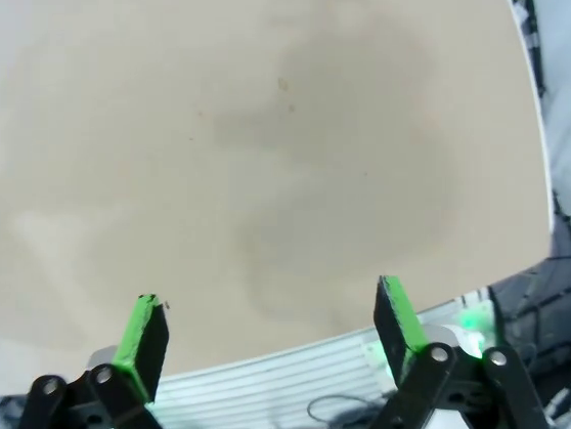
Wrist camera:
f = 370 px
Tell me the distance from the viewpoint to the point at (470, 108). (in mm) About 322 millimetres.
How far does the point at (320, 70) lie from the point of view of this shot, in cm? Roughly 31.5 centimetres.
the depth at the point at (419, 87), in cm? Close to 31.7 centimetres.
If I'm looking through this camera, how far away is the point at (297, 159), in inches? Close to 13.8 inches.
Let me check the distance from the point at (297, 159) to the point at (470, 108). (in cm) ~18.0 centimetres
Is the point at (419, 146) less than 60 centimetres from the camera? Yes.
